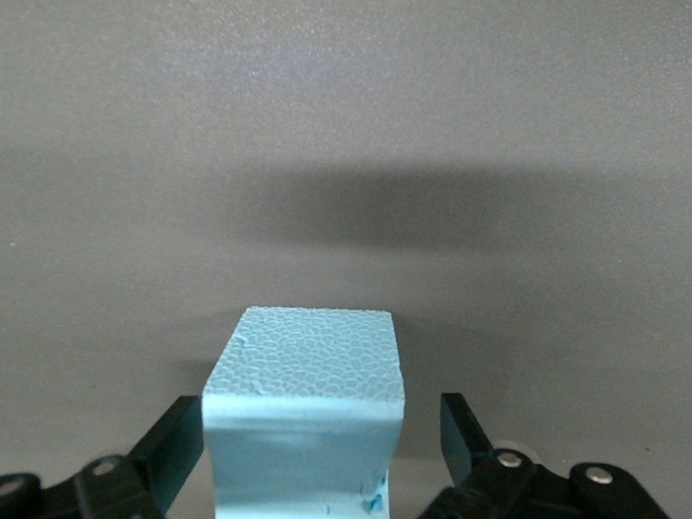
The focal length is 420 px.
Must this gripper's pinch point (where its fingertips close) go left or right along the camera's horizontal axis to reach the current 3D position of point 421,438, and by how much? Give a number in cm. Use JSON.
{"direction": "right", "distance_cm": 4.3}

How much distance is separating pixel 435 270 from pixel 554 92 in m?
0.074

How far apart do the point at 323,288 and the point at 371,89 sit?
75mm

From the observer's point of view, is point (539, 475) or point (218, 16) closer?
point (539, 475)

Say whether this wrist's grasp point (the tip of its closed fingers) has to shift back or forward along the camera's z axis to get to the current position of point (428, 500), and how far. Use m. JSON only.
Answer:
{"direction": "forward", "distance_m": 0.035}

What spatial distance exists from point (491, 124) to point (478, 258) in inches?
1.92

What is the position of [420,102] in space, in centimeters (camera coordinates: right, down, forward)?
(2.4, -5.5, 14.3)

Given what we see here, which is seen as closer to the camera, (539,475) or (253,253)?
(539,475)

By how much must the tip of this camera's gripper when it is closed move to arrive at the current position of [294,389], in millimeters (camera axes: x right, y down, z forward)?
(-4, -28, -51)

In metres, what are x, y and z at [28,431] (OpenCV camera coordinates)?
(-0.147, 0.077, 0.191)

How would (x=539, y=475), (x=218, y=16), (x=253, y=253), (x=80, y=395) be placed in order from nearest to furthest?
1. (x=539, y=475)
2. (x=218, y=16)
3. (x=253, y=253)
4. (x=80, y=395)

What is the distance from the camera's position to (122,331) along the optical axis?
17.3cm

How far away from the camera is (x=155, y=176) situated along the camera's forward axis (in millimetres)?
153

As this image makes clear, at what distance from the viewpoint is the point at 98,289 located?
0.550 feet

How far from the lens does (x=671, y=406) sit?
179 mm

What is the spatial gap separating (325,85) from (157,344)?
12.4cm

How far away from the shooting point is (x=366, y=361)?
129 millimetres

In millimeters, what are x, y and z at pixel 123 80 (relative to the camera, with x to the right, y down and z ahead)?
(-77, -63, 143)

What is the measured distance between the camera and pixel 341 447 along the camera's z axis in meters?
0.113

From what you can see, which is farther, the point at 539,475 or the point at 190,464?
the point at 190,464

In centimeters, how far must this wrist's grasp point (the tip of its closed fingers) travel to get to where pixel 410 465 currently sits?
5.7

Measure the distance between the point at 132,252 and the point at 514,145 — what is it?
14.8 centimetres

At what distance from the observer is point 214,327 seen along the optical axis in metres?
0.172

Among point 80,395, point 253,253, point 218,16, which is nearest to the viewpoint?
point 218,16

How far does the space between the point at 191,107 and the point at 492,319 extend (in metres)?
0.138

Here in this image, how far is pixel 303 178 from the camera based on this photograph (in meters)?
0.152

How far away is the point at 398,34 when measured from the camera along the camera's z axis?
5.37 inches
